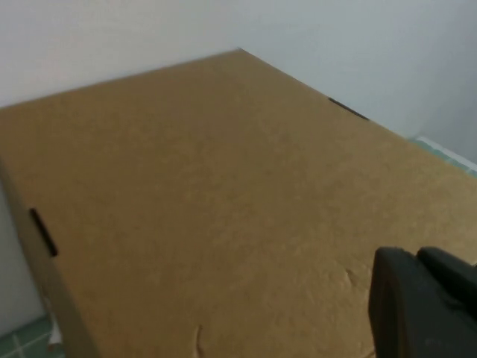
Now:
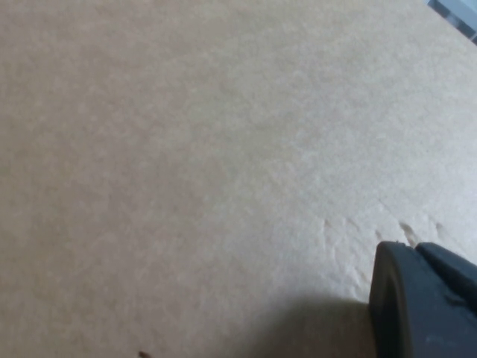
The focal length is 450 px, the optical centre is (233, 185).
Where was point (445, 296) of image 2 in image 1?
on the gripper
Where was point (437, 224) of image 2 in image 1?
hidden
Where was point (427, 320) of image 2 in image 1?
on the gripper
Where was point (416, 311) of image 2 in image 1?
on the gripper
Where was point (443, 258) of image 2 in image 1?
on the gripper
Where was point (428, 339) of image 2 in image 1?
on the gripper
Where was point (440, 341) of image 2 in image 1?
on the gripper
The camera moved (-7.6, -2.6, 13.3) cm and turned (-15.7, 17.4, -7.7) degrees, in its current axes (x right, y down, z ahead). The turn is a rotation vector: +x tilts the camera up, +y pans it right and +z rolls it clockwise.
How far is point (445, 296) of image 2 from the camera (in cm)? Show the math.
In image 1: it moves with the camera, so can't triangulate
Depth ≈ 8.8 cm
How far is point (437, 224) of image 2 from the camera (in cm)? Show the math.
In image 1: hidden, so can't triangulate
Depth ≈ 16.3 cm
